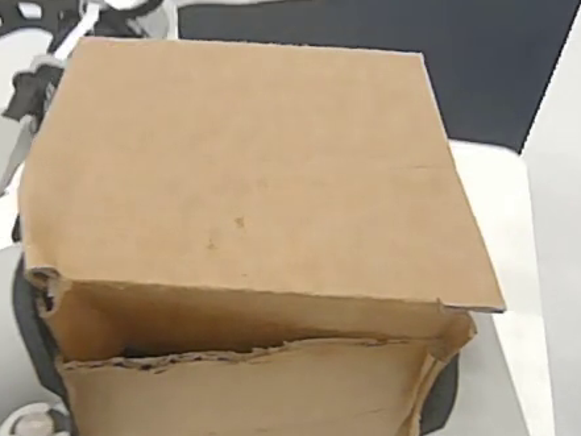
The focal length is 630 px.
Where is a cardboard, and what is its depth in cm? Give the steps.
Position in the image: (253, 249)
Endpoints: (28, 272), (490, 264)
Size in the image = √((490 - 28)² + (272 - 264)²) = 462 px
True size ≈ 7.3 cm
Depth = focal length · true size / size in the image = 630 · 7.3 / 462 = 10.0 cm
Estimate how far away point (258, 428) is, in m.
0.117
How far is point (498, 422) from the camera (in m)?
0.096
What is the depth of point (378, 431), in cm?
12.1
